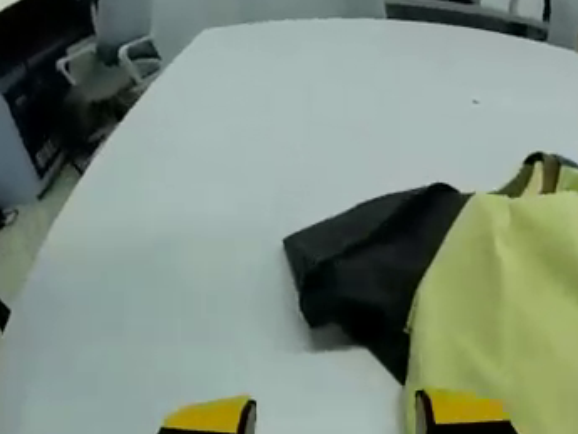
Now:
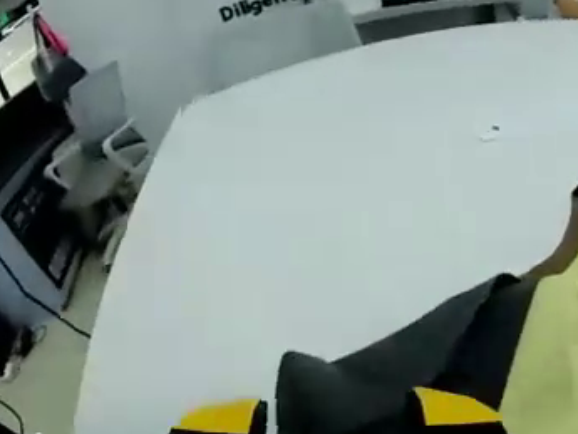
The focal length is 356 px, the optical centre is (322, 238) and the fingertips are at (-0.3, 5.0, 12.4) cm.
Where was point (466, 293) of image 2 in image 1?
[408, 190]
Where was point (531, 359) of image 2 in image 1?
[459, 245]
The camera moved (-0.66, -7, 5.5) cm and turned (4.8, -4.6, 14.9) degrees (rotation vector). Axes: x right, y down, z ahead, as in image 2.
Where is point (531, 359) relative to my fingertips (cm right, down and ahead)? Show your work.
In image 1: (459, 245)
Lens distortion: too large to triangulate
Depth: about 16.6 cm
Right of the camera: about 11.7 cm
Down from the camera: about 6.8 cm
From the fingertips = (right, down, depth) - fingertips = (11.7, 6.8, 16.6) - (-0.3, 5.0, 12.4) = (12.0, 1.8, 4.2) cm
Is that point where the fingertips would close? no
